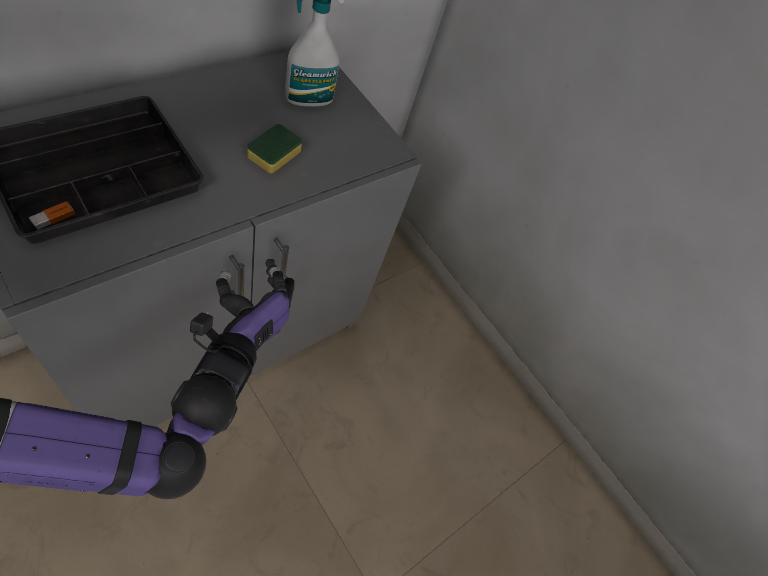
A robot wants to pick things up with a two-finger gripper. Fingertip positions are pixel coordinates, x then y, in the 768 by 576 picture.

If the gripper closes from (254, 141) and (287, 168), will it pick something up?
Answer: Yes

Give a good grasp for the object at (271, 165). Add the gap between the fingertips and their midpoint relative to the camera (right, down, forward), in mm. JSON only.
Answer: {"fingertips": [[243, 151], [279, 174]], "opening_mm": 86, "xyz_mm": [-238, -243, 1030]}

